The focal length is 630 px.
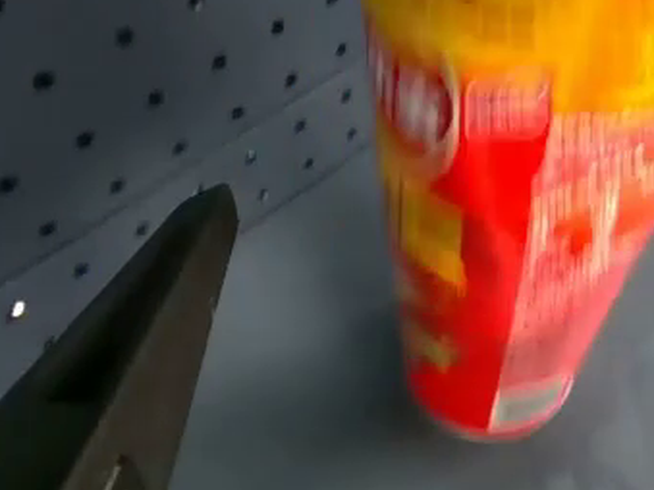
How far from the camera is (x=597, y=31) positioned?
0.078m

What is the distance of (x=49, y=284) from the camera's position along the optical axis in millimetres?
261

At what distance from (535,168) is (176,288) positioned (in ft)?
0.201

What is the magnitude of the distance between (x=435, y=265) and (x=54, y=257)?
170 millimetres

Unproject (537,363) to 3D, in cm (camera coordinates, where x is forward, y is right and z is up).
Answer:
(16.3, 5.8, -3.3)

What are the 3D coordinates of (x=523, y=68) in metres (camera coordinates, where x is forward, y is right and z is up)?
(0.086, 0.028, 0.025)

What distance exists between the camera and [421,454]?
0.228 metres

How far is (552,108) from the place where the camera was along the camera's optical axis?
90 mm

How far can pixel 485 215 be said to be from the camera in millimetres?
114

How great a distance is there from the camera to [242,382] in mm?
259

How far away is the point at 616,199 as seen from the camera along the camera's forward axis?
107 mm

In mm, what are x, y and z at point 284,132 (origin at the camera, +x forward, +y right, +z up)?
(282, -16, 49)

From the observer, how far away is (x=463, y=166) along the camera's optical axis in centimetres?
10.7

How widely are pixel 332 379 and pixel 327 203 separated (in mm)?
90

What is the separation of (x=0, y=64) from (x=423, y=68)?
0.142 m

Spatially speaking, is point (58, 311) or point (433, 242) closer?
point (433, 242)

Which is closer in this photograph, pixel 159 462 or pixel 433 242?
pixel 159 462

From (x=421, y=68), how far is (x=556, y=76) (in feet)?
0.071

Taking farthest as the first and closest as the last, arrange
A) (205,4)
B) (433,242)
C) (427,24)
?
(205,4)
(433,242)
(427,24)

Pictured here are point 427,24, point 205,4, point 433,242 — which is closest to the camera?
point 427,24

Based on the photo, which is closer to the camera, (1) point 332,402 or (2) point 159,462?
(2) point 159,462

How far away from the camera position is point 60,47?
0.198 meters

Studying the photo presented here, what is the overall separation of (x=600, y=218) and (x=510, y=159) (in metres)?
0.025
